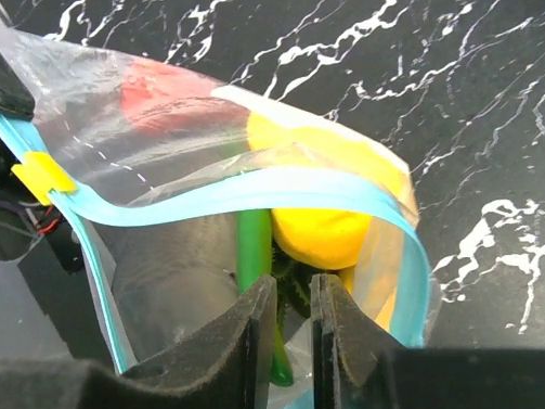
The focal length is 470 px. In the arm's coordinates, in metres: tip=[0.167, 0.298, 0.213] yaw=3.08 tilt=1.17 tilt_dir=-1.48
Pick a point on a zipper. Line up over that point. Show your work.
Zipper: pixel (293, 187)
Spot straight below the gripper: (396, 323)
Error right in the picture ≈ 0.010 m (as if seen from straight overhead; perspective puts the point's pixel left of the landing spot)
Error up in the picture ≈ 0.023 m
Picture right, in the arm's axes = (cos(yaw), sin(yaw)) = (cos(3.08), sin(3.08)) = (-0.998, 0.062)
Picture up, in the arm's axes = (-sin(yaw), cos(yaw)) = (-0.062, -0.998)
Move = error right × picture right + error up × picture up = 0.010 × (-0.998, 0.062) + 0.023 × (-0.062, -0.998) = (-0.011, -0.022) m
Goal = tip + move = (0.167, 0.298) + (-0.011, -0.022) = (0.156, 0.276) m
Distance to move = √((-0.011)² + (-0.022)²) = 0.025 m
Lined up already (within 0.02 m)? 0.025 ≥ 0.02, so no
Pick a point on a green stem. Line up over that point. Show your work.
Green stem: pixel (255, 246)
Spot straight below the gripper: (396, 323)
Error right in the picture ≈ -0.026 m
Error up in the picture ≈ 0.019 m
Picture right, in the arm's axes = (cos(yaw), sin(yaw)) = (cos(3.08), sin(3.08)) = (-0.998, 0.062)
Picture up, in the arm's axes = (-sin(yaw), cos(yaw)) = (-0.062, -0.998)
Move = error right × picture right + error up × picture up = -0.026 × (-0.998, 0.062) + 0.019 × (-0.062, -0.998) = (0.025, -0.021) m
Goal = tip + move = (0.167, 0.298) + (0.025, -0.021) = (0.192, 0.277) m
Distance to move = √(0.025² + (-0.021)²) = 0.033 m
Lined up already (within 0.02 m)? 0.033 ≥ 0.02, so no
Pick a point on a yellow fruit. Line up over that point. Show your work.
Yellow fruit: pixel (325, 230)
Spot straight below the gripper: (396, 323)
Error right in the picture ≈ -0.003 m
Error up in the picture ≈ 0.029 m
Picture right, in the arm's axes = (cos(yaw), sin(yaw)) = (cos(3.08), sin(3.08)) = (-0.998, 0.062)
Picture up, in the arm's axes = (-sin(yaw), cos(yaw)) = (-0.062, -0.998)
Move = error right × picture right + error up × picture up = -0.003 × (-0.998, 0.062) + 0.029 × (-0.062, -0.998) = (0.001, -0.029) m
Goal = tip + move = (0.167, 0.298) + (0.001, -0.029) = (0.168, 0.269) m
Distance to move = √(0.001² + (-0.029)²) = 0.029 m
Lined up already (within 0.02 m)? 0.029 ≥ 0.02, so no
